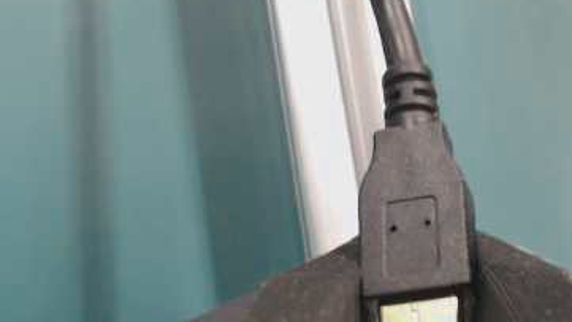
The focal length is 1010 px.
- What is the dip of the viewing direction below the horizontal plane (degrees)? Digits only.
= 75
